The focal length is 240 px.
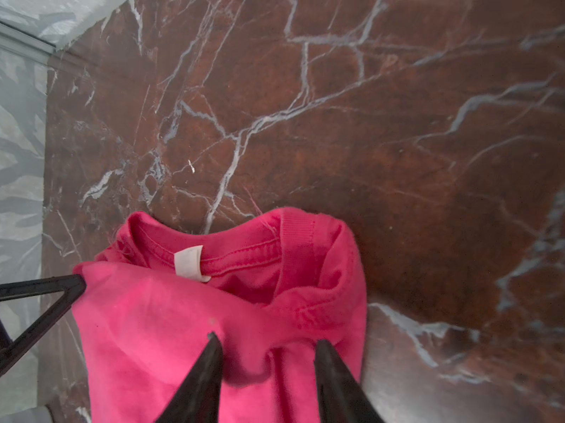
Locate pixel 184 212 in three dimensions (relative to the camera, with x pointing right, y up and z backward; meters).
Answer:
(-0.080, -0.001, -0.189)

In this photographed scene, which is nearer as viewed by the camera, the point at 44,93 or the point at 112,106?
the point at 112,106

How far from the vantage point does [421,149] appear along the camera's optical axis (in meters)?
0.107

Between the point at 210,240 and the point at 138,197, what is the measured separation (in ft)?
0.379

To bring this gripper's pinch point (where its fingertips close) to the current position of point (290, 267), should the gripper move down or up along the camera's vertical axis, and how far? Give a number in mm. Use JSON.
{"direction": "up", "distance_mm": 24}

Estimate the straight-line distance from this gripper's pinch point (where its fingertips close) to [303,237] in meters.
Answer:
0.048

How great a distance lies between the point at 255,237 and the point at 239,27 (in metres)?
0.133

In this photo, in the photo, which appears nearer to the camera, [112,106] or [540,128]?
[540,128]

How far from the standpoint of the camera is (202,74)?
0.178m

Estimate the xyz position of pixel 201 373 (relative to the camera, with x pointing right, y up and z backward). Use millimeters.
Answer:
(-25, -47, -71)

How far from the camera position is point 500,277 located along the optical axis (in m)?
0.095

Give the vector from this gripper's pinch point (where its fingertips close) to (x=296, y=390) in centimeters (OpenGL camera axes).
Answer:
(1.4, -2.1, -0.9)

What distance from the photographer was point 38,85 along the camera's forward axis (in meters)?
0.415

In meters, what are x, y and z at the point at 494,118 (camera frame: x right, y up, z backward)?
(0.079, 0.033, -0.096)

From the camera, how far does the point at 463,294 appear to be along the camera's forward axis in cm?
10.0

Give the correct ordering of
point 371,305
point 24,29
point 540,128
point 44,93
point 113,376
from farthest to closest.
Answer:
1. point 44,93
2. point 24,29
3. point 113,376
4. point 371,305
5. point 540,128

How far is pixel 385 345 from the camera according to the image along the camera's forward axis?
114 mm

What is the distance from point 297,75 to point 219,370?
0.140m

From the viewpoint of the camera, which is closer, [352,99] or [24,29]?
[352,99]

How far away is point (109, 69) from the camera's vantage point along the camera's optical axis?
10.13 inches

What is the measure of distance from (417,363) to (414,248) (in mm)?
47

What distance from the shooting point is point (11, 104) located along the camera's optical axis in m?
0.389

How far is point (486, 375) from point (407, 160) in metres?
0.084

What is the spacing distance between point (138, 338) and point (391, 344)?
14.2cm

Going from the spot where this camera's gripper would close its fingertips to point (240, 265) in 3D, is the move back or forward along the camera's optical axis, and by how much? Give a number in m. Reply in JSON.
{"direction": "forward", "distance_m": 0.050}

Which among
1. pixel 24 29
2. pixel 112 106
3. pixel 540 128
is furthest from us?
pixel 24 29

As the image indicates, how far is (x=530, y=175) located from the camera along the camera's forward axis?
91mm
